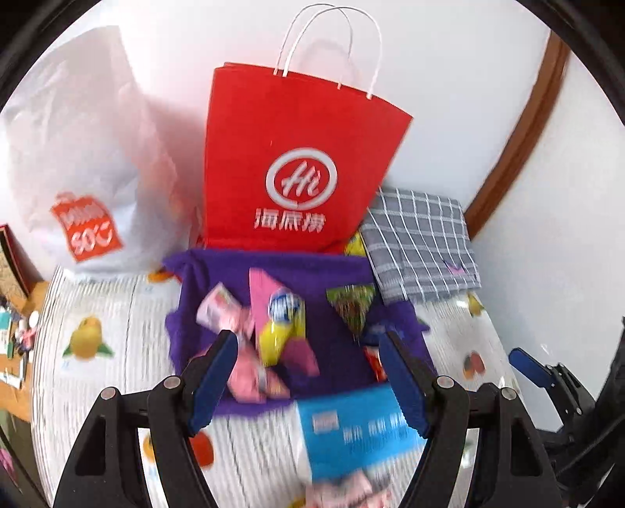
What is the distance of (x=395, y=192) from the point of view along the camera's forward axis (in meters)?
0.454

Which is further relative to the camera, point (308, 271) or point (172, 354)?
point (308, 271)

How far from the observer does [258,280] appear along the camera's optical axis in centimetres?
26.6

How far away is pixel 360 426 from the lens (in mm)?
198

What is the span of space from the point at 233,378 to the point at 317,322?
0.155 m

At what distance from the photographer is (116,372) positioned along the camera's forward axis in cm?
20.0

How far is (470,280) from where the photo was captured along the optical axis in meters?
0.455

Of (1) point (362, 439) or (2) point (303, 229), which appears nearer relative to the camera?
(1) point (362, 439)

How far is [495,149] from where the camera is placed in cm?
43.0

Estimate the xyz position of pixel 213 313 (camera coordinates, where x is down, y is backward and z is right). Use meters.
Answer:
(0.051, -0.268, -0.114)

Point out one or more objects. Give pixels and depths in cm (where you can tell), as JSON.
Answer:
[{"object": "folded grey checked cloth", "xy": [422, 242], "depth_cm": 44.4}, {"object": "red paper bag", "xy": [297, 156], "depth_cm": 23.9}, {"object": "white plastic bag", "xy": [78, 156]}, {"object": "blue packet", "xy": [359, 430], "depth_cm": 19.5}, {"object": "purple cloth", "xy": [336, 274], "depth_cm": 38.5}, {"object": "green packet", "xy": [352, 309], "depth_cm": 31.3}]

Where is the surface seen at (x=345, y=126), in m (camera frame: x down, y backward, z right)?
(-0.154, -0.220, 0.040)

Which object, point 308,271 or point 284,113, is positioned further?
point 308,271

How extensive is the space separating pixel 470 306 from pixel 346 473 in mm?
464

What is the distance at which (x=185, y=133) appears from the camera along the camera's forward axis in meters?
0.282

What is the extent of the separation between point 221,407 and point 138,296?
0.193 metres

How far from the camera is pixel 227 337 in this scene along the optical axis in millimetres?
100

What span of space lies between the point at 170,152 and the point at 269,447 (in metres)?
0.426
